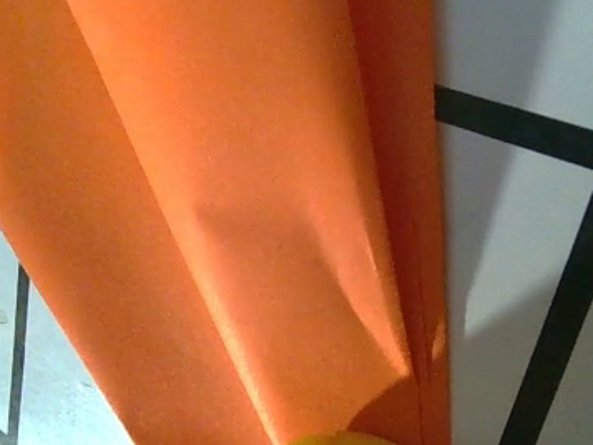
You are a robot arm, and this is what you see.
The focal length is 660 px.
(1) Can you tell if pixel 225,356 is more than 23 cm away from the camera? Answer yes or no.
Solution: No
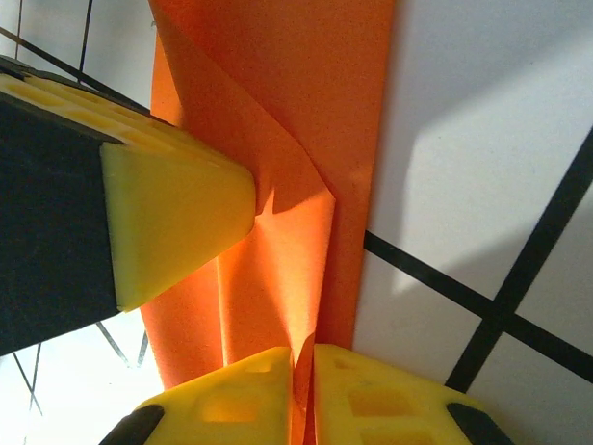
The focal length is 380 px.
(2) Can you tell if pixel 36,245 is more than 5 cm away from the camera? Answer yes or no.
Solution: Yes
